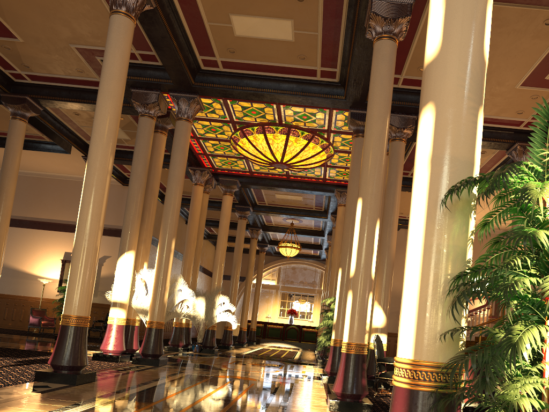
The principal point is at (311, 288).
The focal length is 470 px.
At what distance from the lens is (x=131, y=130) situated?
1325cm

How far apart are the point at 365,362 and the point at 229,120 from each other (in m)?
8.21

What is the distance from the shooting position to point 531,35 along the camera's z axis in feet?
25.2

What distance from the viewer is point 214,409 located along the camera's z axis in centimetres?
547

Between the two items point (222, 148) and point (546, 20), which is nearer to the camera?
point (546, 20)

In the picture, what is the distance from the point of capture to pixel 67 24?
8.63m

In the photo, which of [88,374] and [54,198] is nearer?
[88,374]

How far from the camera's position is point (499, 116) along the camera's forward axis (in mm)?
10426

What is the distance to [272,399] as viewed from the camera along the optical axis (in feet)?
21.8

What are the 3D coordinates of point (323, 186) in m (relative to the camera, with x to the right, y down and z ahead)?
(0.38, -3.57, 16.23)

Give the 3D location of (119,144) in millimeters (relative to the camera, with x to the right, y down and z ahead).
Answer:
(-5996, -4465, 14410)

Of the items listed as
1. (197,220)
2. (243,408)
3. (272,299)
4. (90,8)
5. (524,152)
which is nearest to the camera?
(243,408)

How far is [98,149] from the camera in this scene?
6.62 meters

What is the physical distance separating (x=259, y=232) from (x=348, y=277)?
1404 centimetres

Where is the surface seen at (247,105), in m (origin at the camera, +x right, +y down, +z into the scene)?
(-1.58, -4.35, 11.07)

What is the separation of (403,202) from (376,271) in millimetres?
7649

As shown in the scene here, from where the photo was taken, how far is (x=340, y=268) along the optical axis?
10010 millimetres

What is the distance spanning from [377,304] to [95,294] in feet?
42.5

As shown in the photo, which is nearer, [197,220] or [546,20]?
[546,20]

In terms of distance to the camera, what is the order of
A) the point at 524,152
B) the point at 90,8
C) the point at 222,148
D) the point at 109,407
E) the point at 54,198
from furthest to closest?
the point at 54,198
the point at 222,148
the point at 524,152
the point at 90,8
the point at 109,407

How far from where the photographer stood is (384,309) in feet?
32.3

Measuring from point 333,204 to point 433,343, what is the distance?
15778mm

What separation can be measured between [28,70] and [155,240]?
9854mm
